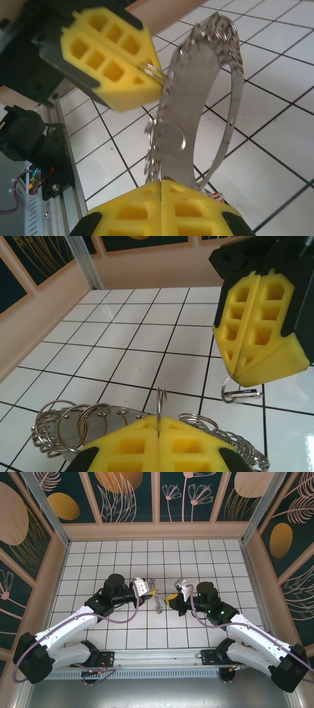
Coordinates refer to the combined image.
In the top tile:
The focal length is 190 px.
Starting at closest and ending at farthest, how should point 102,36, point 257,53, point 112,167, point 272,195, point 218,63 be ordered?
point 102,36
point 218,63
point 272,195
point 112,167
point 257,53

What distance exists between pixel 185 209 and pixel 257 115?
32.1 centimetres

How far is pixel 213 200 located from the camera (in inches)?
2.73

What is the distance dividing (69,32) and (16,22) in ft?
0.118

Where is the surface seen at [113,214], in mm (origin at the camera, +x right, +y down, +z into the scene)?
(-14, 31, 63)

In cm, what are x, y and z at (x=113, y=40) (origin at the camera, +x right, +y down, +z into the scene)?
(-2.5, -4.6, 11.3)

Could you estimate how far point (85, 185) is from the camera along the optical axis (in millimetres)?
382

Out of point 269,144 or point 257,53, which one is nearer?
point 269,144

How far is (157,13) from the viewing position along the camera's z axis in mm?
694

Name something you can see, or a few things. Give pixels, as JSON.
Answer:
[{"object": "keyring", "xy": [189, 98]}]

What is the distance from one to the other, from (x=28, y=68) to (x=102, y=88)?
0.185ft

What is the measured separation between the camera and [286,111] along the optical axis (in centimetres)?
32.5

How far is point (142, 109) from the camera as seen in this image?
0.461m

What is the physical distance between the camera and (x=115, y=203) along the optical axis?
69 millimetres

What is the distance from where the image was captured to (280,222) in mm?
238

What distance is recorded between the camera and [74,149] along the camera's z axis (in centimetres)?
46.2

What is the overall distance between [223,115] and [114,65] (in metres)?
0.301

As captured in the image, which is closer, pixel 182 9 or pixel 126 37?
pixel 126 37
